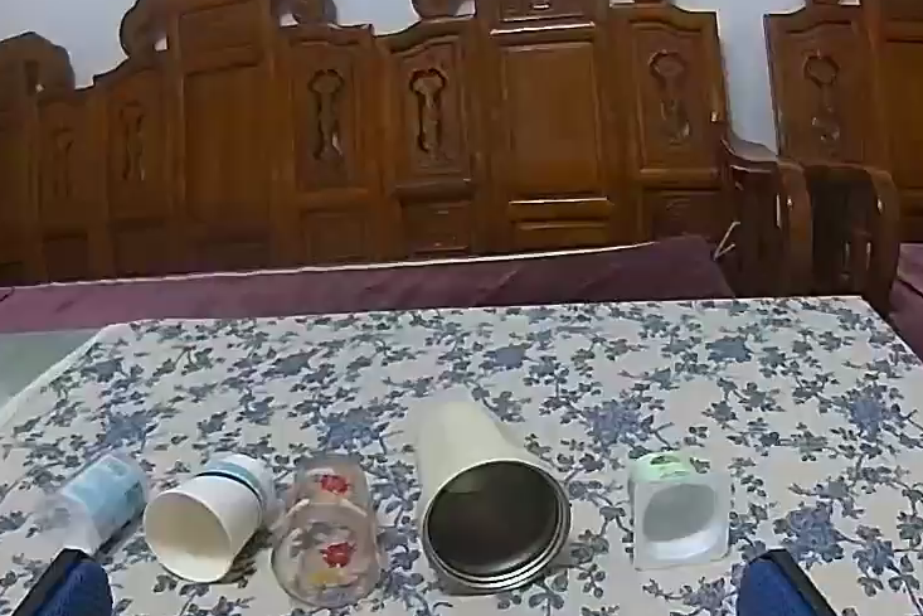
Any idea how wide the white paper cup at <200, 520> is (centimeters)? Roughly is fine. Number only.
6

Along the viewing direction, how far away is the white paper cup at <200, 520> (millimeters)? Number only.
486

